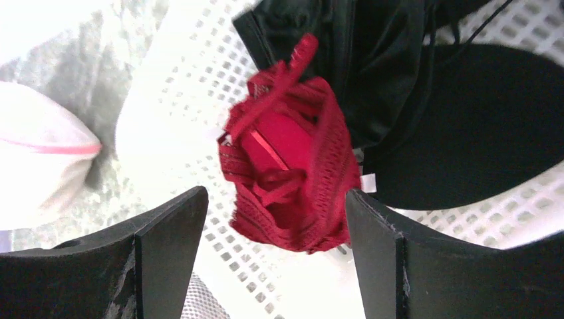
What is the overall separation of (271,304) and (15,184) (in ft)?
1.15

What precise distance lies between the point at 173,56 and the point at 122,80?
22.1cm

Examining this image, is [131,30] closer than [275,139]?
No

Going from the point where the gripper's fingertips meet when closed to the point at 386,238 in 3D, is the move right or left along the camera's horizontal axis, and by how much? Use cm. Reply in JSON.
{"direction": "right", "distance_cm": 3.6}

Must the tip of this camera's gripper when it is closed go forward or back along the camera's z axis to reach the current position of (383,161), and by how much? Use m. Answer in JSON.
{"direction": "forward", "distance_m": 0.074}

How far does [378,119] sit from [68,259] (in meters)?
0.20

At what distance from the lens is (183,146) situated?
0.906 feet

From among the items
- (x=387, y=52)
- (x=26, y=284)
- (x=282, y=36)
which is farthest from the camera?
(x=282, y=36)

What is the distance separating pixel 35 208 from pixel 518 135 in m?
0.51

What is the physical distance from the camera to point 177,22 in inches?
8.45

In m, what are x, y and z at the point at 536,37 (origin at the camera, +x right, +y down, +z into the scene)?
(0.171, -0.083, 0.196)

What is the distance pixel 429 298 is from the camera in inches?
2.47

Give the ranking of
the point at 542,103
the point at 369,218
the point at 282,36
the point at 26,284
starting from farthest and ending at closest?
1. the point at 282,36
2. the point at 542,103
3. the point at 369,218
4. the point at 26,284

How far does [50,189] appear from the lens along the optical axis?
1.207 ft

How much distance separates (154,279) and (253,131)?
120mm

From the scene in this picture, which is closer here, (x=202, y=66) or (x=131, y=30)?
(x=202, y=66)

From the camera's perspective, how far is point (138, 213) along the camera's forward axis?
16.11 inches

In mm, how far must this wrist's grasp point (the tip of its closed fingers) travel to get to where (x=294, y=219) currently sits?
55

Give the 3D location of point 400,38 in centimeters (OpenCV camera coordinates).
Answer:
(7.4, -7.8, 18.8)

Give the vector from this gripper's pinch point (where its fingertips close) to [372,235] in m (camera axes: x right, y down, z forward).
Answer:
(0.036, 0.009, -0.047)

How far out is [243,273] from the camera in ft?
0.73

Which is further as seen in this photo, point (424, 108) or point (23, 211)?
point (23, 211)

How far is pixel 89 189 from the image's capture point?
1.487 feet

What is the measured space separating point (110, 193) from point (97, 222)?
2.50 inches

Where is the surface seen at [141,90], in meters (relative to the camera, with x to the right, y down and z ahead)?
(-0.119, -0.055, 0.236)

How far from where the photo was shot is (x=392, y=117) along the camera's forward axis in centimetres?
21.4

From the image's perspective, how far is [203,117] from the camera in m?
0.28
